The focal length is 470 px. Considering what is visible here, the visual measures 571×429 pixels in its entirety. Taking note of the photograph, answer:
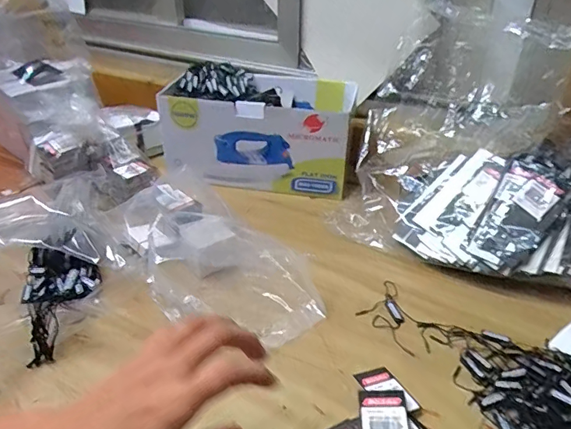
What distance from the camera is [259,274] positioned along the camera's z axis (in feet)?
1.677

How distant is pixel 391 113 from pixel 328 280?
0.265 m

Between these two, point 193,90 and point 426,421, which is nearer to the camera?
point 426,421

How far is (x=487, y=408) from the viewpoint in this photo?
387 mm

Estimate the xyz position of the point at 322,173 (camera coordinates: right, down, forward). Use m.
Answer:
(0.052, -0.057, 0.659)

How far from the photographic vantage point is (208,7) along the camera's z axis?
3.295ft

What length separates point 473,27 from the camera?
63.3 centimetres

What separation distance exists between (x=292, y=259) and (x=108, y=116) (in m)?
0.413

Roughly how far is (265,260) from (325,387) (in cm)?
15.8

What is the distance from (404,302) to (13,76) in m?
0.648

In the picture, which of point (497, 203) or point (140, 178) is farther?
point (140, 178)

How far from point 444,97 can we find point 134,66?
22.09 inches

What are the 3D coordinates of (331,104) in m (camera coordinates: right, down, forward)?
(0.071, -0.168, 0.710)

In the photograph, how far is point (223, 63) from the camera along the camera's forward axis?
716mm

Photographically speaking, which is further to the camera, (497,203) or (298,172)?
(298,172)

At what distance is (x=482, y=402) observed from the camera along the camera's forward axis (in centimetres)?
39.3

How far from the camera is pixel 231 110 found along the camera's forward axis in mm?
629

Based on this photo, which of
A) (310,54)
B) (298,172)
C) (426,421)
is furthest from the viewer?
(310,54)

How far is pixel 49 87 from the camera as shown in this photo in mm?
696

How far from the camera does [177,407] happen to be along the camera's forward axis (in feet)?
0.827

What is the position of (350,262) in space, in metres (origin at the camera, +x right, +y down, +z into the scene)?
(0.078, 0.057, 0.559)

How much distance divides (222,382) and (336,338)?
0.222 metres

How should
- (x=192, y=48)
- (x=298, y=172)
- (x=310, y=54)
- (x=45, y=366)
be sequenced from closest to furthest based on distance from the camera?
1. (x=45, y=366)
2. (x=298, y=172)
3. (x=310, y=54)
4. (x=192, y=48)
